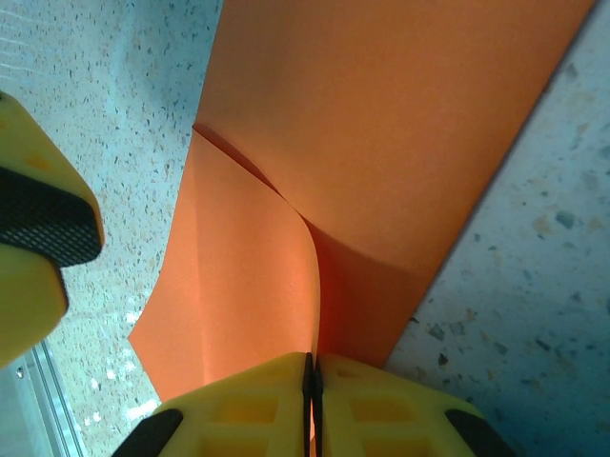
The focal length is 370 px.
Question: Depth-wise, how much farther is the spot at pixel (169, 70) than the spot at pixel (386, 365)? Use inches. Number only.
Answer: 2.0

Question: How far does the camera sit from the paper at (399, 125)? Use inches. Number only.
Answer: 3.0

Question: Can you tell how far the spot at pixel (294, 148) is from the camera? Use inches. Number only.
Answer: 3.8

